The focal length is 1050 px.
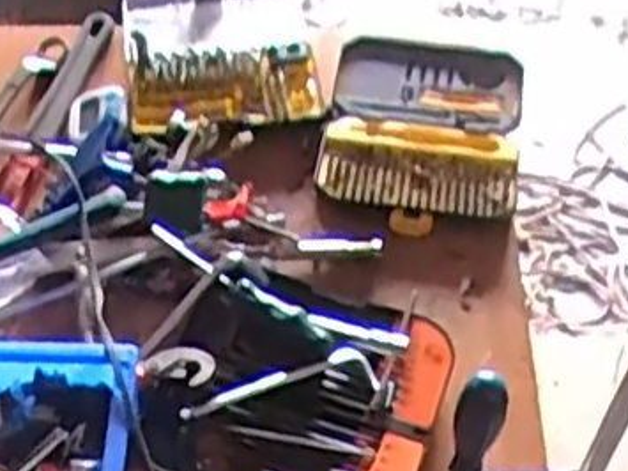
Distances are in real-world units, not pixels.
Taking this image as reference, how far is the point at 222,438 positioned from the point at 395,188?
311 millimetres

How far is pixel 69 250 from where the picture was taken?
0.935m

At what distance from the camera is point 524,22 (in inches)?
101.21

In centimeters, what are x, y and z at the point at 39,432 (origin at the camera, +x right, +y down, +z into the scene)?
(-19.7, 14.2, 74.5)

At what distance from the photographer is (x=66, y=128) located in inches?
40.81

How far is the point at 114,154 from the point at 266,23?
0.254 metres

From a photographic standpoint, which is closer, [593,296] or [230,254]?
[230,254]

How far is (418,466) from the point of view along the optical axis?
2.619 ft

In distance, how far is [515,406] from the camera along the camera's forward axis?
856 millimetres

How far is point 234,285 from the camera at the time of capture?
2.913ft

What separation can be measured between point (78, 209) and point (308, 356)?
24.4 centimetres

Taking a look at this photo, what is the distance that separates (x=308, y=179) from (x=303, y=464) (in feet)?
1.028

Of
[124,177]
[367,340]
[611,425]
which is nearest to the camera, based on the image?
[611,425]

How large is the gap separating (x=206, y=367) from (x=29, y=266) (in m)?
0.202

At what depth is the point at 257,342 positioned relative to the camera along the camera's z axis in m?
0.875

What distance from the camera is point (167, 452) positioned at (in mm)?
814

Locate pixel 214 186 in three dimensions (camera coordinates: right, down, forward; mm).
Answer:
(-94, -46, 1002)

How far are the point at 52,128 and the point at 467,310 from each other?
17.17 inches

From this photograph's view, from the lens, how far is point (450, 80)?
3.468ft

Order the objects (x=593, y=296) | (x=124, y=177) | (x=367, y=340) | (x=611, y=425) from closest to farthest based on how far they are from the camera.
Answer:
(x=611, y=425), (x=367, y=340), (x=124, y=177), (x=593, y=296)

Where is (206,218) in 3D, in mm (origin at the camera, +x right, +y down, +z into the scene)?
(-98, -15, 954)

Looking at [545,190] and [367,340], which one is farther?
[545,190]

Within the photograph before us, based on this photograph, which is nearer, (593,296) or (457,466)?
(457,466)
